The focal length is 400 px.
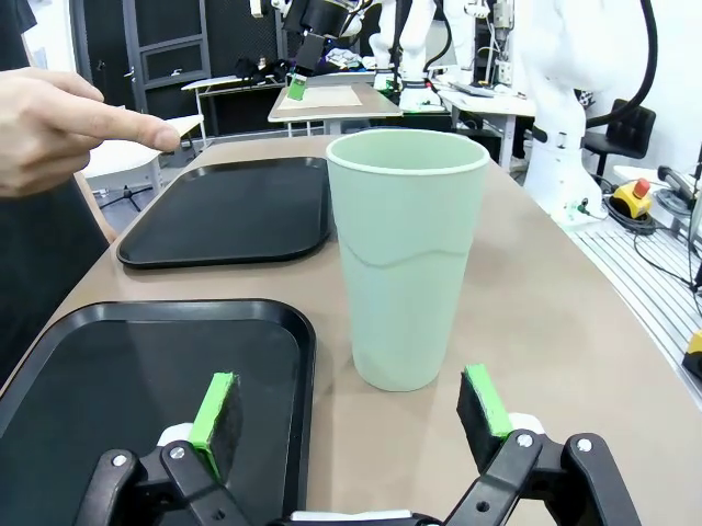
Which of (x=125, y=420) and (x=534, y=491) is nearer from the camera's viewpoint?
(x=534, y=491)

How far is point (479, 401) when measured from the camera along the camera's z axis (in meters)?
0.112

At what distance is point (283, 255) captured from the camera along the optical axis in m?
0.400

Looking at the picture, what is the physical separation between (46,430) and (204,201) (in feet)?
1.336

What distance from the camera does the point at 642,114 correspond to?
7.125 ft

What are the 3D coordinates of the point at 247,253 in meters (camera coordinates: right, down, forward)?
(-0.111, -0.017, 0.416)

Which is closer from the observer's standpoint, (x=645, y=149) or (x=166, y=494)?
(x=166, y=494)

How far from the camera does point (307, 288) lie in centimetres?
36.5

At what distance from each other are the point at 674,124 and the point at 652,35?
94.97 inches

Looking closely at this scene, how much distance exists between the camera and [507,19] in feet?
11.328

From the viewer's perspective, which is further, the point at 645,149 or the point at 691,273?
the point at 645,149

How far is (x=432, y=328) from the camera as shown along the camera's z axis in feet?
0.756

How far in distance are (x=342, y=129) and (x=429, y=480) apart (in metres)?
1.783

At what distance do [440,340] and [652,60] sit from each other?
719 mm

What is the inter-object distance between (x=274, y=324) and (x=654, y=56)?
78.8 centimetres

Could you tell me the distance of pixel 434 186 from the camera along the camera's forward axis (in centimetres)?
17.2

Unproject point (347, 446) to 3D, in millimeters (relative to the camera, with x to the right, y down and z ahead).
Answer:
(-2, 107, 223)

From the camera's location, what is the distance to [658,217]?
80.1 centimetres

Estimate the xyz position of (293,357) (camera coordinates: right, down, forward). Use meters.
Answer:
(-0.042, 0.065, 0.286)

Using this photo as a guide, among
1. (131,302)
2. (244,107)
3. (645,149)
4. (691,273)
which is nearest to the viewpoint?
(131,302)

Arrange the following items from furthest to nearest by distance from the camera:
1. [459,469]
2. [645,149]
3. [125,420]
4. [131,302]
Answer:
1. [645,149]
2. [131,302]
3. [125,420]
4. [459,469]

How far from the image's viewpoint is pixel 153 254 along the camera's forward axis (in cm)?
42.5

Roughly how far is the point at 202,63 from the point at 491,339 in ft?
15.600
